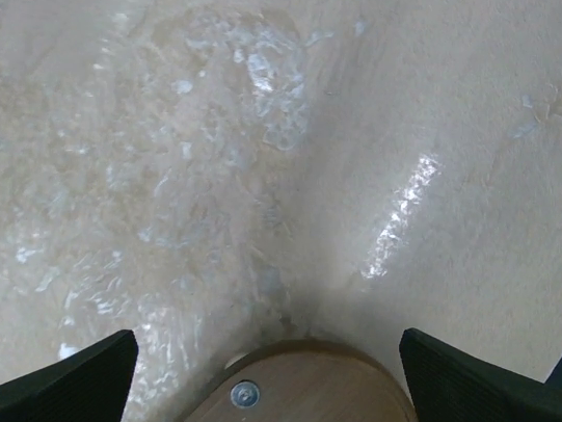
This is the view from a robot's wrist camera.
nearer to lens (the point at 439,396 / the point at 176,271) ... the point at 439,396
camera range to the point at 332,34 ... 19.1 centimetres
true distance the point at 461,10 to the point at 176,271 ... 16.6 centimetres
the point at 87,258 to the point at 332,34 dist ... 14.3 centimetres
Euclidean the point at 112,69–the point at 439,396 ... 17.0 centimetres
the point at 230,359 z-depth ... 20.6 centimetres
